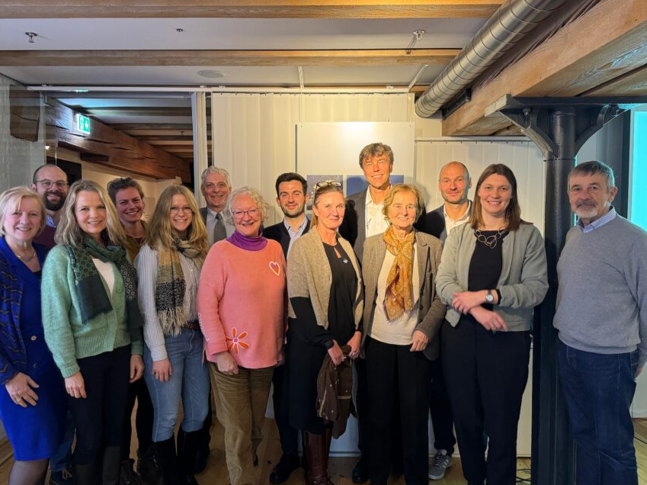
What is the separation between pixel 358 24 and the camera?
268 cm

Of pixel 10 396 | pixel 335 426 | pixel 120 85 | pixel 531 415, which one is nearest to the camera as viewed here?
pixel 10 396

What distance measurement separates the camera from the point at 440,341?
253 cm

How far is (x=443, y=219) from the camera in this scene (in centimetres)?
305

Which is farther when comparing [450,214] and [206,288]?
[450,214]

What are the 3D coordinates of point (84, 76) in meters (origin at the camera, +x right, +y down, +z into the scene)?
(-1.88, -1.30, 3.69)

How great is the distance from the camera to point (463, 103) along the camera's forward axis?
3678mm

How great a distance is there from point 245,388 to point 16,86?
10.3 feet

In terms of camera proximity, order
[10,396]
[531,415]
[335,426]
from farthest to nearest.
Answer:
1. [531,415]
2. [335,426]
3. [10,396]

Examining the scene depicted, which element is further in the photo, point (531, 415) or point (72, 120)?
point (72, 120)

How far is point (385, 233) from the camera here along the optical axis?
8.41 ft

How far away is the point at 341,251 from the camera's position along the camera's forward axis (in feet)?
8.20

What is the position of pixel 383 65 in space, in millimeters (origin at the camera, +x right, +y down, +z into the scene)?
(420, -1241, 3358)

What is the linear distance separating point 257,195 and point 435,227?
123cm

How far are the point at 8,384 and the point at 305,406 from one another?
4.44ft

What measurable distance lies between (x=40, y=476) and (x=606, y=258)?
9.26 ft

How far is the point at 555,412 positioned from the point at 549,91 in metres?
1.72

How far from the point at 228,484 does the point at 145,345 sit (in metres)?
1.06

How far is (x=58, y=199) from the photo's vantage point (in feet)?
9.78

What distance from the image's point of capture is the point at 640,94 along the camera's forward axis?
249 centimetres

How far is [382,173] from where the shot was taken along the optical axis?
2894 millimetres

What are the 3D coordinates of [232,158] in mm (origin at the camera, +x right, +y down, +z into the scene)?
(-795, -731, 4121)

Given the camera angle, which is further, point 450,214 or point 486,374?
point 450,214
